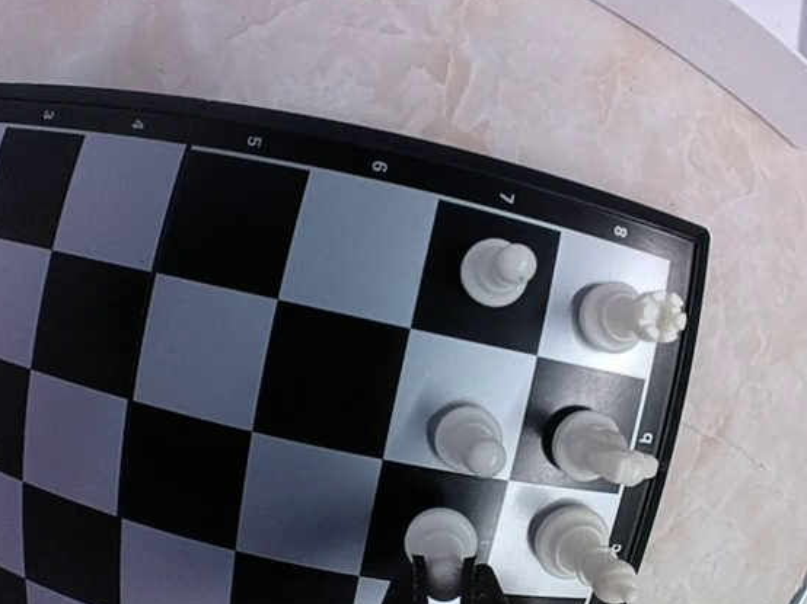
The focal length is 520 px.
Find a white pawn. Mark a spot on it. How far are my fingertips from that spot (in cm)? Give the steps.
Where the fingertips would meet: pixel (442, 585), depth ≈ 9.4 cm
White pawn: pixel (497, 268), depth ≈ 11.3 cm
Forward = object depth − fingertip depth = 11.3 − 9.4 = 1.9 cm
Right of the fingertips ≈ 1.2 cm
Down from the fingertips ≈ -6.5 cm
Distance = √(forward² + right² + down²) = √(1.9² + 1.2² + (-6.5)²) = 6.9 cm
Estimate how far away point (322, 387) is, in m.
0.12
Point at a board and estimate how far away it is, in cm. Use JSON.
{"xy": [225, 326], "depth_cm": 11.3}
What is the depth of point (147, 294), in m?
0.11
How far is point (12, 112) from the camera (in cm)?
10.3
